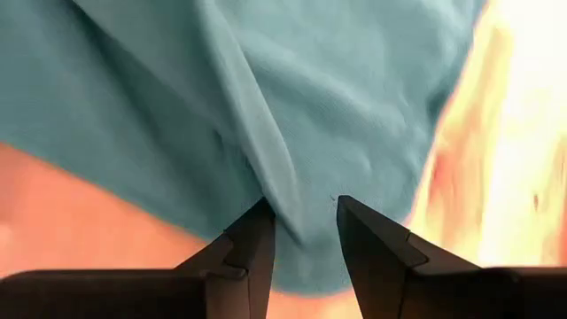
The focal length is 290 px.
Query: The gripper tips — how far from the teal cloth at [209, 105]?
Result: The gap is 5.7cm.
